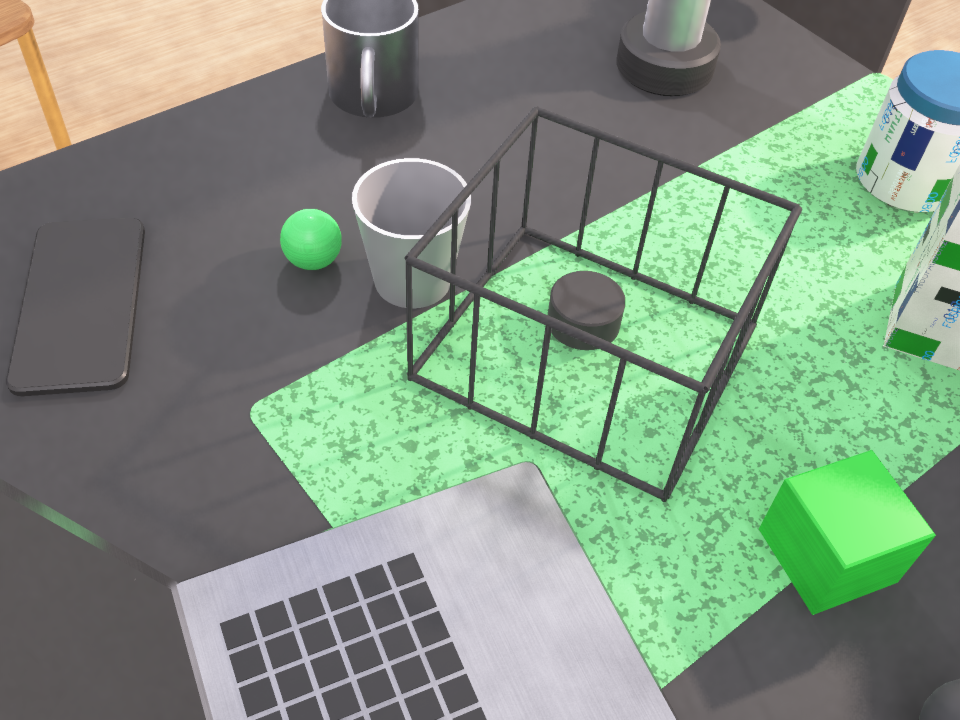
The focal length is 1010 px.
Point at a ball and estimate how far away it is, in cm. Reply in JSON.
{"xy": [310, 239], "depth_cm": 69.0}
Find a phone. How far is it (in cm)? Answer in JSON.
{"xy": [78, 308], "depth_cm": 67.9}
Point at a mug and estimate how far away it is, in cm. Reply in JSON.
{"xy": [371, 55], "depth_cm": 77.3}
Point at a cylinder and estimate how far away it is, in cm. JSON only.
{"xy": [587, 306], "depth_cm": 67.4}
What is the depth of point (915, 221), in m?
0.782
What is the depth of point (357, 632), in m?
0.539
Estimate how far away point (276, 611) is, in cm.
54.4
